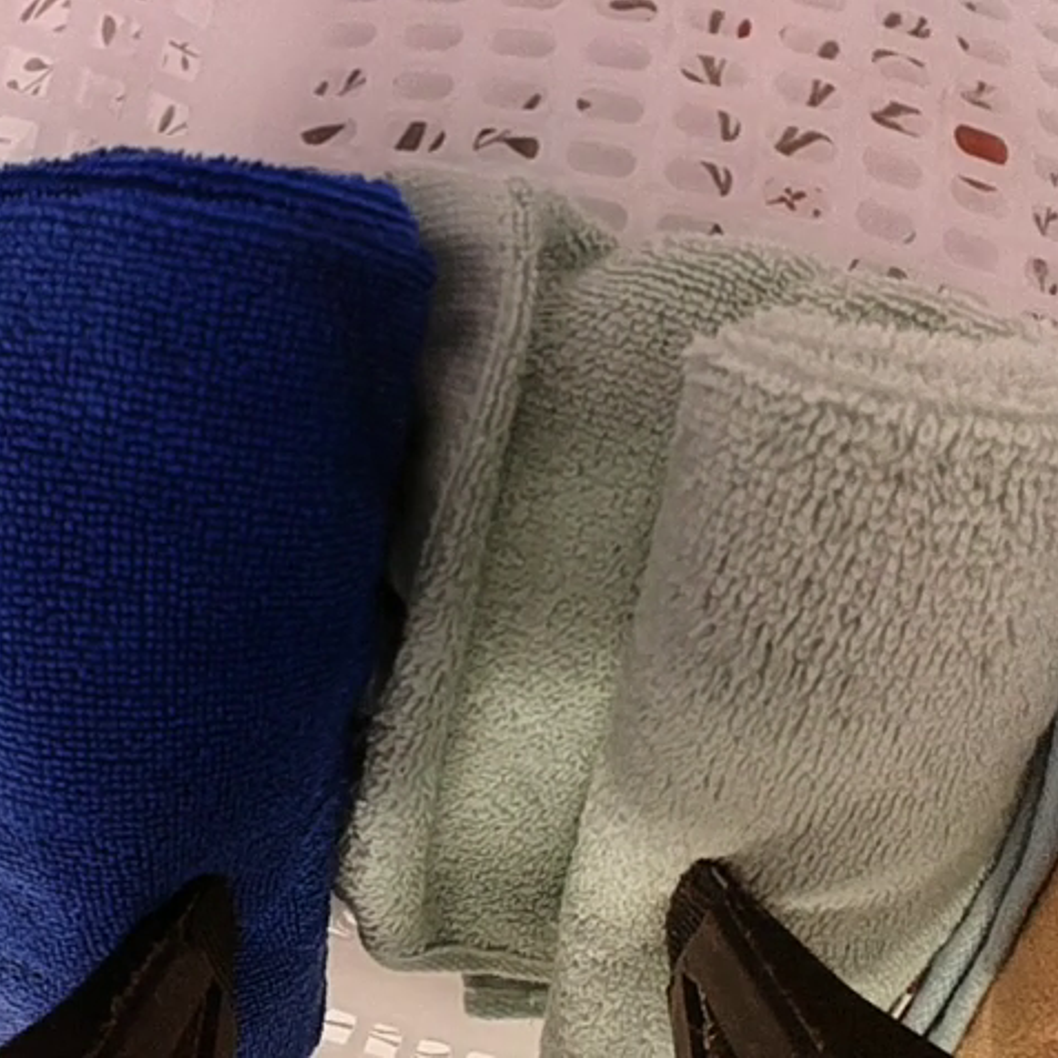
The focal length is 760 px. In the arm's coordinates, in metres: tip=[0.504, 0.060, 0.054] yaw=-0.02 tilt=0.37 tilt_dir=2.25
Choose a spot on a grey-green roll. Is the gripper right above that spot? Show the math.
Grey-green roll: pixel (857, 637)
Where the gripper would land: (480, 833)
Gap right in the image ≈ 0.047 m
Gap up in the image ≈ 0.041 m
Image right, in the arm's axes = (cos(yaw), sin(yaw)) = (cos(-0.02), sin(-0.02)) = (1.000, -0.020)
Image up, in the arm's axes = (-sin(yaw), cos(yaw)) = (0.020, 1.000)
Move = gap right · image right + gap up · image up = 0.047 · (1.000, -0.020) + 0.041 · (0.020, 1.000) = (0.048, 0.040) m
Target = tip + move = (0.504, 0.060) + (0.048, 0.040) = (0.552, 0.100) m
Distance to move = √(0.048² + 0.040²) = 0.062 m
Lined up (within 0.02 m)? 0.062 ≥ 0.02, so no
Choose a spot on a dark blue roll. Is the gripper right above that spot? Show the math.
Dark blue roll: pixel (129, 593)
Where the gripper would land: (480, 833)
Gap right in the image ≈ -0.028 m
Gap up in the image ≈ 0.048 m
Image right, in the arm's axes = (cos(yaw), sin(yaw)) = (cos(-0.02), sin(-0.02)) = (1.000, -0.020)
Image up, in the arm's axes = (-sin(yaw), cos(yaw)) = (0.020, 1.000)
Move = gap right · image right + gap up · image up = -0.028 · (1.000, -0.020) + 0.048 · (0.020, 1.000) = (-0.027, 0.049) m
Target = tip + move = (0.504, 0.060) + (-0.027, 0.049) = (0.477, 0.109) m
Distance to move = √((-0.027)² + 0.049²) = 0.056 m
Lined up (within 0.02 m)? 0.056 ≥ 0.02, so no
